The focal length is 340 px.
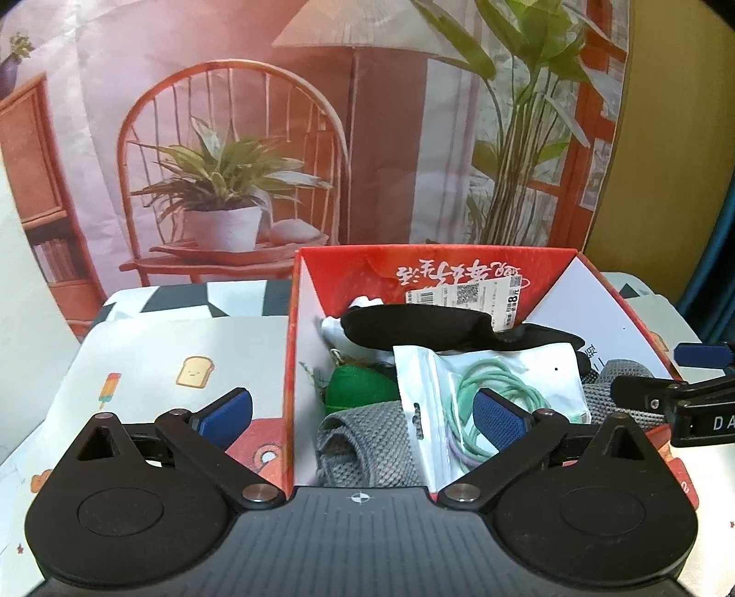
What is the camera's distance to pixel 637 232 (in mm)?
517

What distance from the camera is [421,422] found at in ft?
0.638

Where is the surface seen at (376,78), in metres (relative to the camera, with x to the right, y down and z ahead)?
(0.022, -0.329, 0.416)

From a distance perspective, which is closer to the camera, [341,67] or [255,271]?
[341,67]

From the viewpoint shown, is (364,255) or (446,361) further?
(364,255)

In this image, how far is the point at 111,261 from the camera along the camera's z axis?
0.559m

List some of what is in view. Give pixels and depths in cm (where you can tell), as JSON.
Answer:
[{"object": "black pouch", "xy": [414, 324], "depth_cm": 24.8}, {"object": "clear bag", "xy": [441, 368]}, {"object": "white plush", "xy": [333, 329], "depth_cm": 30.0}, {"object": "coiled mint cable", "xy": [487, 377]}, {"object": "bench", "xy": [152, 349], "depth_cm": 36.4}]

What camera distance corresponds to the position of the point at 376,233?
0.587 metres

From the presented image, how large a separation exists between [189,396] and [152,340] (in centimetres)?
11.7

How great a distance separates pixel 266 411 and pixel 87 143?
550mm

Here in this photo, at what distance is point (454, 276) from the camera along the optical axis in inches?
12.76

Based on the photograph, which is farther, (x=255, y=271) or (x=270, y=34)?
(x=255, y=271)

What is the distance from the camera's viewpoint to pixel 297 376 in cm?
20.0

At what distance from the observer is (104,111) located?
14.80 inches

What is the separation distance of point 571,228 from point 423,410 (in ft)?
1.917

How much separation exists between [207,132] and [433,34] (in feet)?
1.205

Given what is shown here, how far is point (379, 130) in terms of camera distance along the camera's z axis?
1.545 feet

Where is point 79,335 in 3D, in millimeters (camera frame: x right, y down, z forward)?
(-725, 73, 665)
